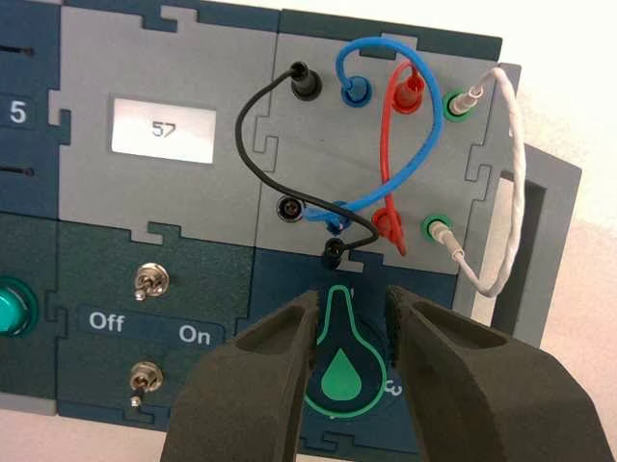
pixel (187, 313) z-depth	21.1 cm.
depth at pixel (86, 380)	22.4 cm.
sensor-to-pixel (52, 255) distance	21.3 cm.
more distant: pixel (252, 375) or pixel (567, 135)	Pixel (567, 135).
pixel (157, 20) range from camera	18.7 cm.
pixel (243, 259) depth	20.4 cm.
